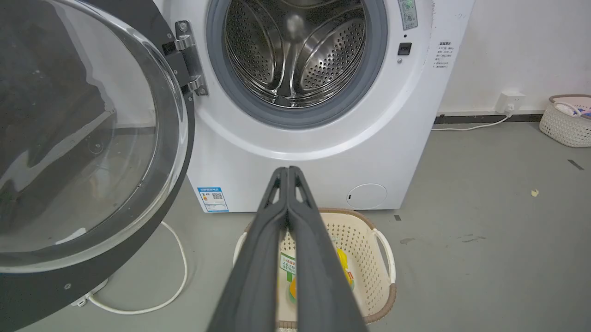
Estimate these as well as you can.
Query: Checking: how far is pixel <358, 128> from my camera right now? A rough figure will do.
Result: Approximately 52 cm.
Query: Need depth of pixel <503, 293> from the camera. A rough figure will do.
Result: 50 cm from the camera.
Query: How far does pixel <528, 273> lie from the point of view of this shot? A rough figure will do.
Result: The camera is 53 cm from pixel <528, 273>.
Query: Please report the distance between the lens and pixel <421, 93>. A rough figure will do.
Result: It's about 45 cm away.
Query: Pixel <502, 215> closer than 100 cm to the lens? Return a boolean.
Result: True
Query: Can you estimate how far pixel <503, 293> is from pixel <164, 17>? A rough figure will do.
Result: I get 93 cm.
